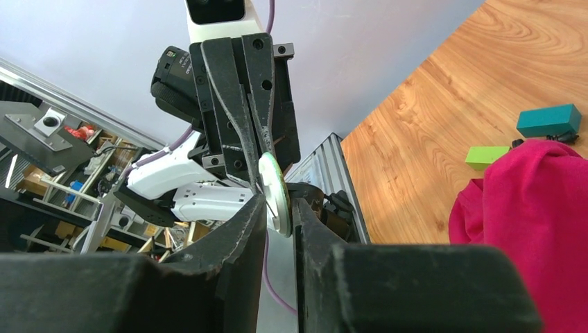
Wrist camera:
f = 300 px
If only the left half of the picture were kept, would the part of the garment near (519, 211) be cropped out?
yes
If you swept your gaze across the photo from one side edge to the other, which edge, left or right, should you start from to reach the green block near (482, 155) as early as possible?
right
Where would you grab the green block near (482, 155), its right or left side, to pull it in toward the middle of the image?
left
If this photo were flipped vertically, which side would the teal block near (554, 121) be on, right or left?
right
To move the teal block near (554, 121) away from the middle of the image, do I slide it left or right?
right
